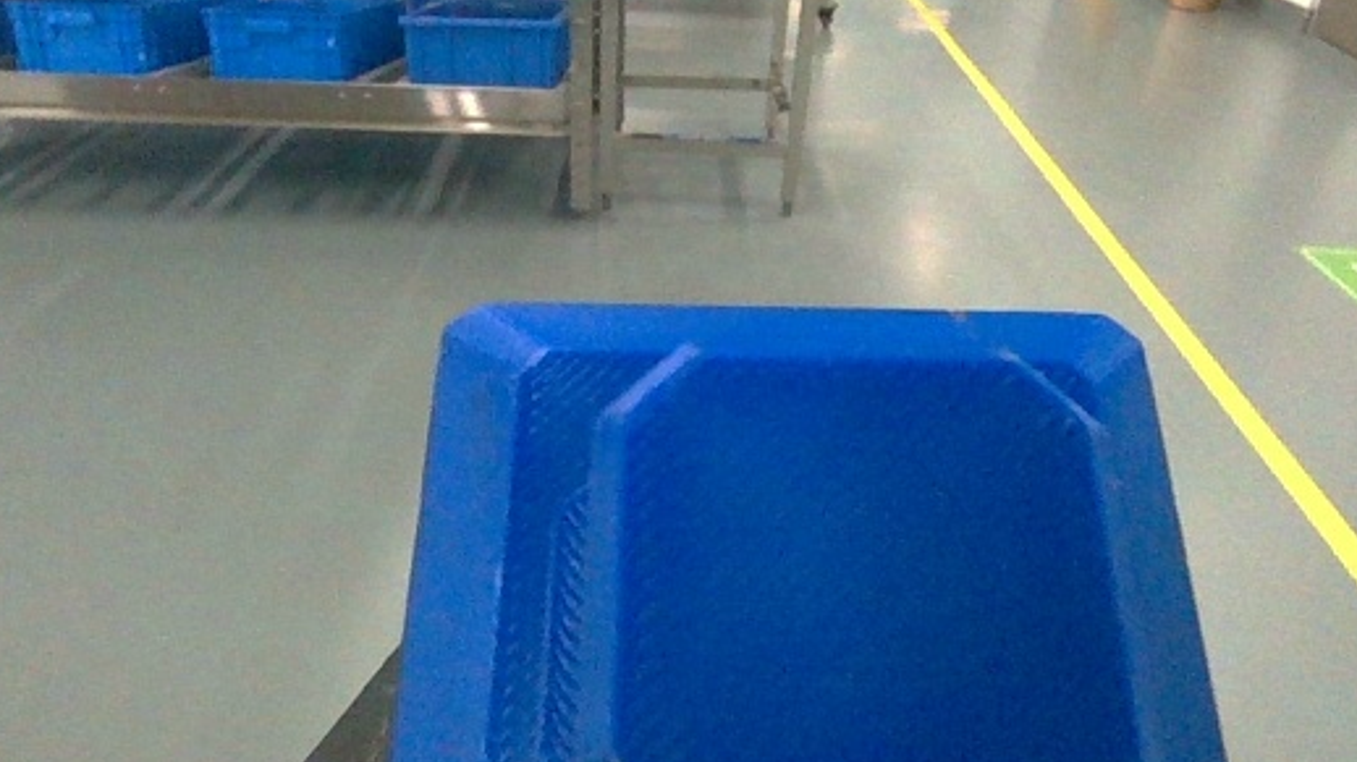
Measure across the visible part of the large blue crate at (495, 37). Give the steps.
Physical size ≈ 35.7 cm
Endpoints: (406, 35), (566, 40)
Size in the image = √((566 − 406)² + (40 − 35)²) = 160 px
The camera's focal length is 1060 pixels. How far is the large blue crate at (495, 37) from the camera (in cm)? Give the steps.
Depth = focal length × physical size ÷ size in the image = 1060 × 35.7 ÷ 160 = 236.5 cm
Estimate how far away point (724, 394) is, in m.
0.06
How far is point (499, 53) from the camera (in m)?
2.39
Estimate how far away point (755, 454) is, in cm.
6.4
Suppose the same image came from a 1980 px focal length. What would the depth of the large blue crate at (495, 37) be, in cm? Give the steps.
Depth = focal length × physical size ÷ size in the image = 1980 × 35.7 ÷ 160 = 441.8 cm
